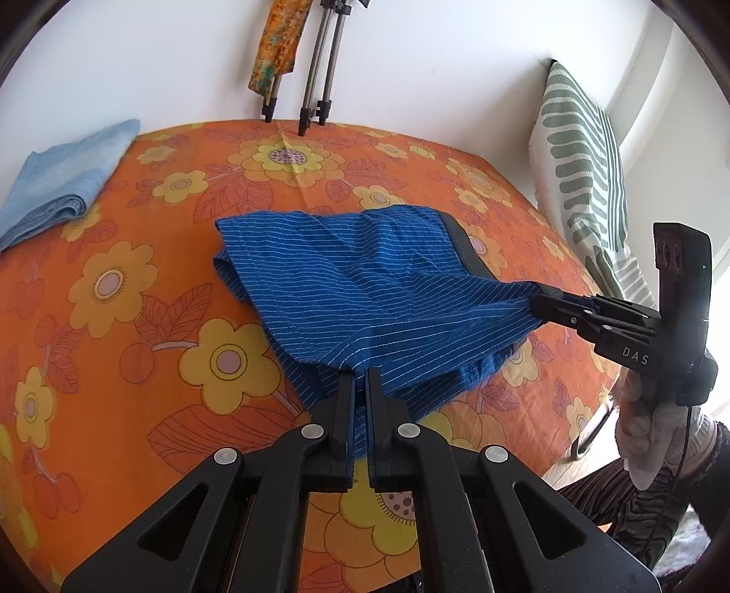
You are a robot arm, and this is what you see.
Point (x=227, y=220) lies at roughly 0.21 m from the camera.
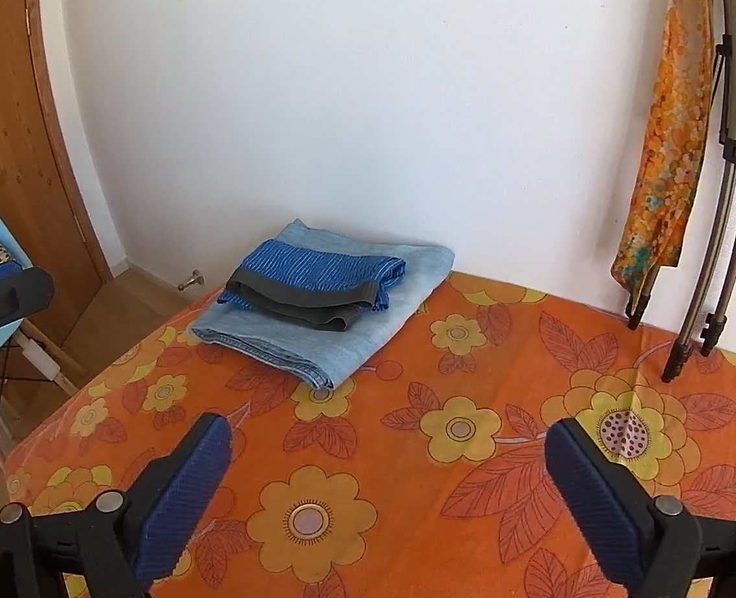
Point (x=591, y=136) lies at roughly 0.35 m from the camera.
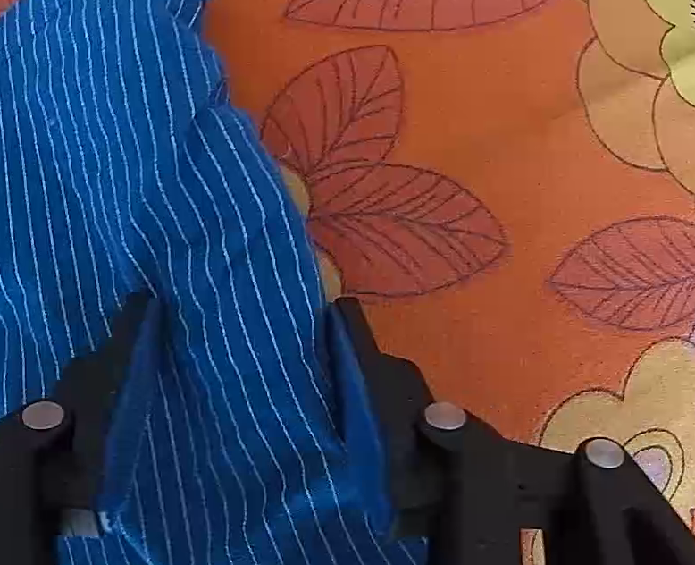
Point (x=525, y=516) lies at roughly 0.08 m from the camera.
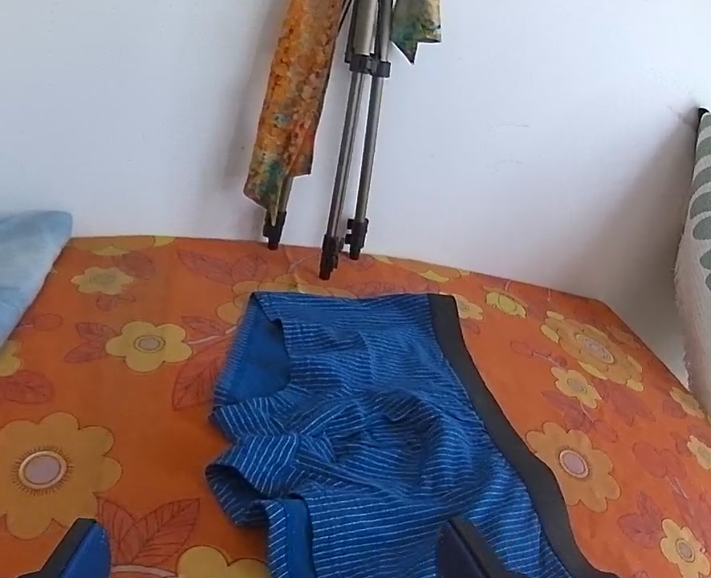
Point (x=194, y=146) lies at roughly 0.55 m from the camera.
